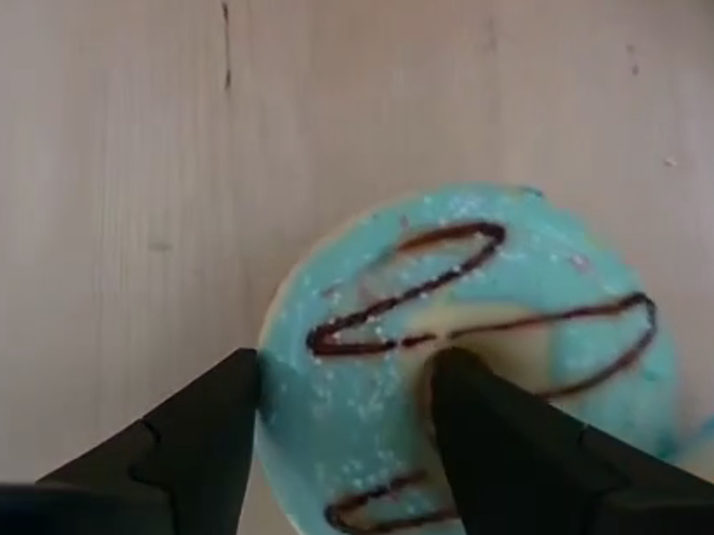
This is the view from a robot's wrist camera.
The image puts the blue-iced doughnut seen at (574, 290) at a depth of 108 millimeters.
In camera coordinates, the point at (591, 26) has a depth of 151 millimeters.
When the point at (492, 374) and the point at (417, 30) are compared by distance to the camera, the closer is the point at (492, 374).
Taking depth into account, the point at (640, 344) and the blue-iced doughnut seen at (574, 290) are 16 millimeters apart.
The point at (640, 344) is at a depth of 110 millimeters.
